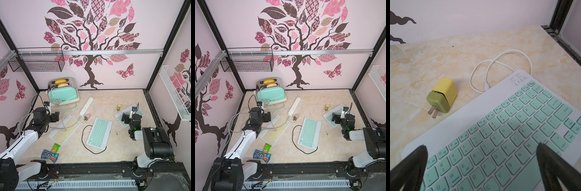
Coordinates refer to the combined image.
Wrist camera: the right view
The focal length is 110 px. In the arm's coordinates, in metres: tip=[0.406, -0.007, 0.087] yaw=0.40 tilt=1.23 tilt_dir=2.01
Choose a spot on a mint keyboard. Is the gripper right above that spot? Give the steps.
Mint keyboard: pixel (516, 123)
Going straight down, the gripper lands at: (487, 170)
Gap right in the image ~ 0.049 m
Gap up in the image ~ 0.059 m
Image right, in the arm's axes = (cos(yaw), sin(yaw)) = (cos(0.40), sin(0.40)) = (0.921, 0.389)
Image up, in the arm's axes = (-sin(yaw), cos(yaw)) = (-0.389, 0.921)
Move = gap right * image right + gap up * image up = 0.049 * (0.921, 0.389) + 0.059 * (-0.389, 0.921) = (0.022, 0.073) m
Goal = tip + move = (0.406, -0.007) + (0.022, 0.073) = (0.428, 0.066) m
Length of the move = sqrt(0.022**2 + 0.073**2) = 0.076 m
Lined up (within 0.02 m)? 0.076 >= 0.02, so no
